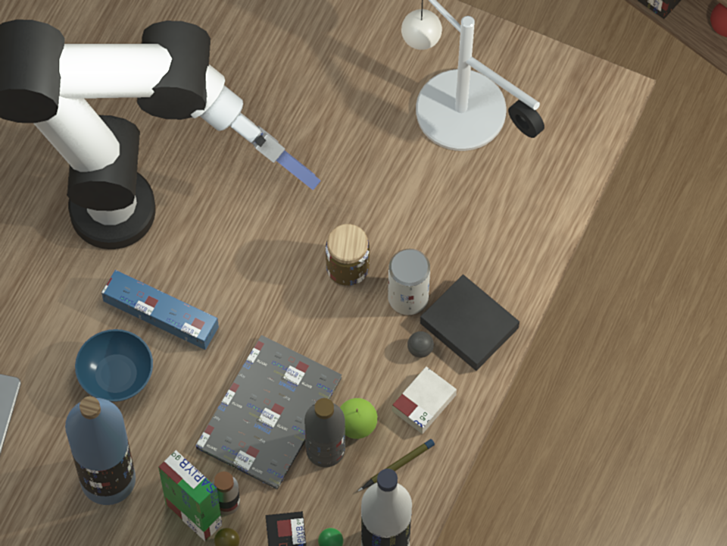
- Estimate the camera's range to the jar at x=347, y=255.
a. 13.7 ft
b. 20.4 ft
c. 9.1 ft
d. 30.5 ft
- a
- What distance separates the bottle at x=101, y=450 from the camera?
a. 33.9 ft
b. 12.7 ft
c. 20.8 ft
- b
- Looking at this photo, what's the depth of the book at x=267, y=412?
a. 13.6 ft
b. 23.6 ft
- a
